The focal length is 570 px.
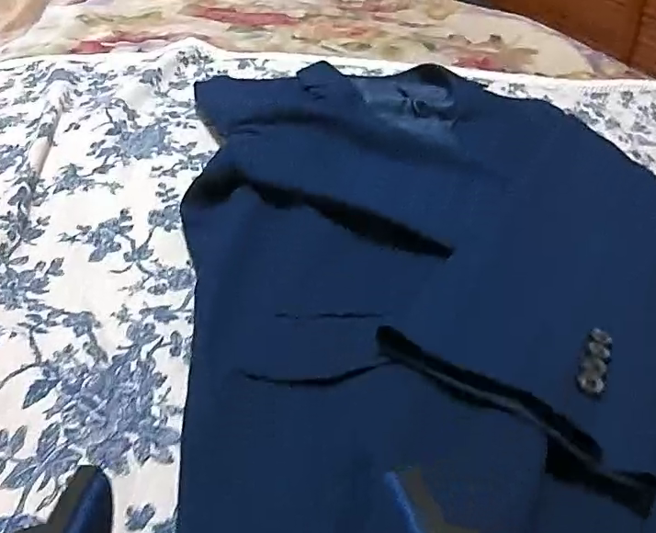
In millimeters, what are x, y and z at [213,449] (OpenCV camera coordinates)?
(-38, 62, 182)

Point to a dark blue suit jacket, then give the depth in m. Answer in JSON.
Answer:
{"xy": [444, 275], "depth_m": 0.296}

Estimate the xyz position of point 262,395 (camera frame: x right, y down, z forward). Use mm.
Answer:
(-24, 48, 208)

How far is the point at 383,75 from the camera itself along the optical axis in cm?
66.9

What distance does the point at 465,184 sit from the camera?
0.436m

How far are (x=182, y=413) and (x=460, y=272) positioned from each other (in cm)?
17.4

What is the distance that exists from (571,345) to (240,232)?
0.604 feet

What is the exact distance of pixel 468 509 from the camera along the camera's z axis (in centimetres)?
16.7

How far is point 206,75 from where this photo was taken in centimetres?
61.8

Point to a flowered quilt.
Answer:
[260, 8]

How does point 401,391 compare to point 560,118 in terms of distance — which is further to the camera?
point 560,118

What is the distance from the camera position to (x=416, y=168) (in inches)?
17.45

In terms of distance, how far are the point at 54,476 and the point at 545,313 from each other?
9.63 inches

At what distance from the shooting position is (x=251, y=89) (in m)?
0.524

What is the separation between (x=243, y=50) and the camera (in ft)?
2.379

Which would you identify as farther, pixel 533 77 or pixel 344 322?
pixel 533 77

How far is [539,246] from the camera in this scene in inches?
14.38

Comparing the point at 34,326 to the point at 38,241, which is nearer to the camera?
the point at 34,326

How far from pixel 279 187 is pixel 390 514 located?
0.272m
